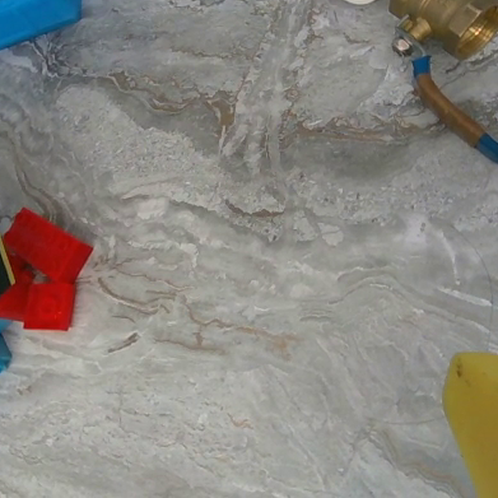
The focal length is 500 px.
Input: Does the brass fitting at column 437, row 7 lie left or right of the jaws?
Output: right
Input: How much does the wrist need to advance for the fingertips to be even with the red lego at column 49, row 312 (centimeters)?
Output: about 20.1 centimeters
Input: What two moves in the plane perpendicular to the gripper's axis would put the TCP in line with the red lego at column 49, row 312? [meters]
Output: left 0.100 meters, down 0.145 meters
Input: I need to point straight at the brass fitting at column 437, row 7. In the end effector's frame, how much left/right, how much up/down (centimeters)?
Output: right 13.9 centimeters, up 4.8 centimeters
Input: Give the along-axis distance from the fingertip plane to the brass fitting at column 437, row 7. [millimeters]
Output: about 233 millimeters
